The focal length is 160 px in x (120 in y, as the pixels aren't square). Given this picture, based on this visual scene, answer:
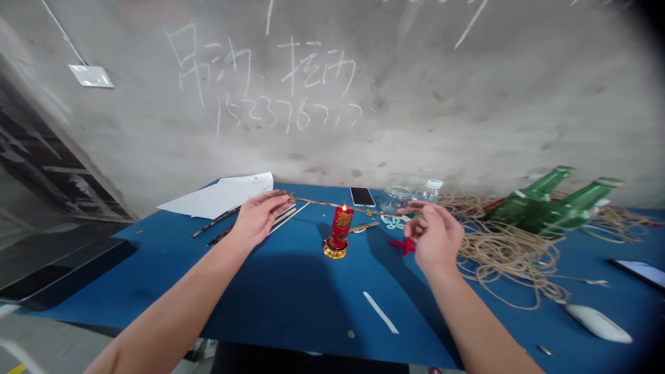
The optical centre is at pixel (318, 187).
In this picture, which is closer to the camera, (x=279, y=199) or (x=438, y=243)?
(x=438, y=243)

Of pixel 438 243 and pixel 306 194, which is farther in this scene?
pixel 306 194

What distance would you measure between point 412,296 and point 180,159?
102.8 centimetres

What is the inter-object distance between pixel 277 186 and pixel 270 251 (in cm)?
44.0

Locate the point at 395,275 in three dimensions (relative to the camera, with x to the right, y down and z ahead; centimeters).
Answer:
(16.0, 24.4, 33.8)

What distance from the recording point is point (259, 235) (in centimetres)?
29.5

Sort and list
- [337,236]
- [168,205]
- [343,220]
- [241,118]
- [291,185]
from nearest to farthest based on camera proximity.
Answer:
[343,220] < [337,236] < [168,205] < [241,118] < [291,185]

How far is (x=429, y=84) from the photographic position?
493 millimetres

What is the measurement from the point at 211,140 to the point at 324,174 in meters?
0.51

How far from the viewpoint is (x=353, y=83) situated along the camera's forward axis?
51.3cm

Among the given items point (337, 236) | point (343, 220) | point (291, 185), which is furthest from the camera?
point (291, 185)

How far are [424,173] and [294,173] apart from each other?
56.2 cm

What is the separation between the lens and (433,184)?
0.42m

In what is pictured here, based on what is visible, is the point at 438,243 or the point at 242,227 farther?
the point at 242,227

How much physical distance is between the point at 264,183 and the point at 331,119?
43.0 cm

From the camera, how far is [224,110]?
1.956ft

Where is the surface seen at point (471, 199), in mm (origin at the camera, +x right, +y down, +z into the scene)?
(514, 59, 547)

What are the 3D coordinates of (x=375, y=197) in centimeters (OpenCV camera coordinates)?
(22.5, 5.6, 64.4)

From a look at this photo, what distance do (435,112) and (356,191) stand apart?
448 mm

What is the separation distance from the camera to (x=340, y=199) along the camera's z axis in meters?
0.63

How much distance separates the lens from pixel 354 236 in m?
0.44

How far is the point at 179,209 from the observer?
0.49m

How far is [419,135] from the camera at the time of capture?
594 mm
